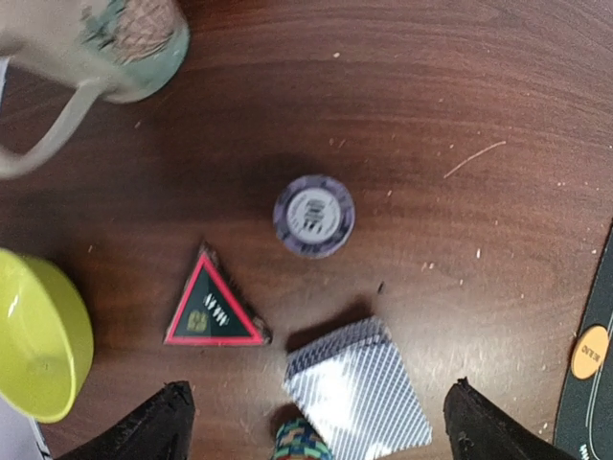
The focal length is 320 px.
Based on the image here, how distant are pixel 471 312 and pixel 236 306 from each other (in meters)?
0.149

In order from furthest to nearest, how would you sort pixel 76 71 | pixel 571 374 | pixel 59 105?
pixel 571 374 > pixel 59 105 > pixel 76 71

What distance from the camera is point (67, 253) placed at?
177 millimetres

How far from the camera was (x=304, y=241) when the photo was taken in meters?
0.160

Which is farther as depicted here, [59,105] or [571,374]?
[571,374]

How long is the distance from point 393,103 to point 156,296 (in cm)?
18.7

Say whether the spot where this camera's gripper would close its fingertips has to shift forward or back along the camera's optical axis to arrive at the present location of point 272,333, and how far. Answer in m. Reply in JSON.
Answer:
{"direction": "forward", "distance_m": 0.094}

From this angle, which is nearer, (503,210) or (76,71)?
(76,71)

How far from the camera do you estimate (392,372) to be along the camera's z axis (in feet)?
0.527

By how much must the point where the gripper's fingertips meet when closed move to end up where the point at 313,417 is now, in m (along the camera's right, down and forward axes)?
(-0.002, 0.049, 0.071)

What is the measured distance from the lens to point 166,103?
0.172 metres

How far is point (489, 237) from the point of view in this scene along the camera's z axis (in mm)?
189

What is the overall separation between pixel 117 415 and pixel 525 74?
1.303 feet

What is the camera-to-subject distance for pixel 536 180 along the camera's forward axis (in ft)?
0.613

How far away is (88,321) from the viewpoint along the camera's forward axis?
0.550 feet

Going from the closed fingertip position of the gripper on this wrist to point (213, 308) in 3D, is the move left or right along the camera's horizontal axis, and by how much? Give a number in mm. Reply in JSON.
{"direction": "left", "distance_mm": 59}

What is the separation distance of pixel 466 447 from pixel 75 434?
298 mm

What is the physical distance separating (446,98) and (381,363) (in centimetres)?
16.4

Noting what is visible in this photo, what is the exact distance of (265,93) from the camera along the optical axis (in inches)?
6.88

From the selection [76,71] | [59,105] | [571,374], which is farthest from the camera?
[571,374]

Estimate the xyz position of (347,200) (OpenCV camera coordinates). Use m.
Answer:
(0.016, -0.019, 0.160)

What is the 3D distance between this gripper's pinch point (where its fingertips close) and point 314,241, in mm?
84

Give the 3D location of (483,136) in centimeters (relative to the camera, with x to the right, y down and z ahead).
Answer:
(10.9, -6.6, 18.2)

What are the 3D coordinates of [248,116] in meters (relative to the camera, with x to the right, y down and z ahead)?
(-0.039, -0.071, 0.176)

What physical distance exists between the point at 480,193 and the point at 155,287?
8.36 inches

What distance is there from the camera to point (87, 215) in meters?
0.176

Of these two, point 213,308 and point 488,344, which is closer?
point 213,308
